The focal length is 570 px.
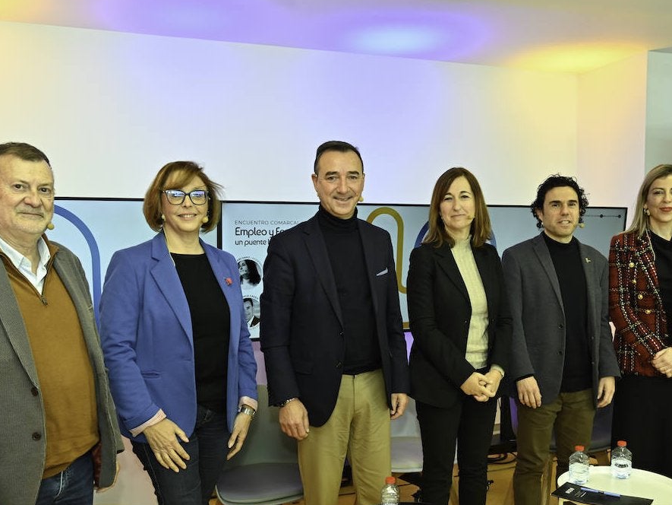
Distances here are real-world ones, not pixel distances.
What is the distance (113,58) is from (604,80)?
3475mm

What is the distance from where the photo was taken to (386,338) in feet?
7.38

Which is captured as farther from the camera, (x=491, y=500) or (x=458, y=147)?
(x=458, y=147)

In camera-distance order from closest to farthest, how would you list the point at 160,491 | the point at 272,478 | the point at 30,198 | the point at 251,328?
1. the point at 30,198
2. the point at 160,491
3. the point at 272,478
4. the point at 251,328

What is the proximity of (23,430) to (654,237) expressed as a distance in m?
2.68

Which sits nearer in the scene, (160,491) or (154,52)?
(160,491)

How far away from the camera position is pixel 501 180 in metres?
4.35

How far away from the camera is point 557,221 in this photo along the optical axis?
2634mm

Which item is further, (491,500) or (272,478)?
(491,500)

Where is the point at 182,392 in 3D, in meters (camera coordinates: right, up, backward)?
(-0.50, -0.45, -1.83)

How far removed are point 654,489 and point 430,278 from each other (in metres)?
1.20

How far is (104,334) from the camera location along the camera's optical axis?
1.78 metres

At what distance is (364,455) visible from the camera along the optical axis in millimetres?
2250

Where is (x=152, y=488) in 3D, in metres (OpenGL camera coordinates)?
(-1.04, -1.33, -3.16)

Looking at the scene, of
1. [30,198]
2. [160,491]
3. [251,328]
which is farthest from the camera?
[251,328]

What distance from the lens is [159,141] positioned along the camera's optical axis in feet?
11.4

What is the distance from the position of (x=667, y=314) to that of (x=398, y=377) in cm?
137

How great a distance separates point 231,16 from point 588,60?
2.62m

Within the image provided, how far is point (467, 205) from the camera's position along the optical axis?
238 cm

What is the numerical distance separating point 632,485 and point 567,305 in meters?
0.76

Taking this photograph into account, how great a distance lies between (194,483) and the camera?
1.90m

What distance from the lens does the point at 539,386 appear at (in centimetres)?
255

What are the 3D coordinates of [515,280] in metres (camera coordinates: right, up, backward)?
(0.81, -0.13, -2.59)
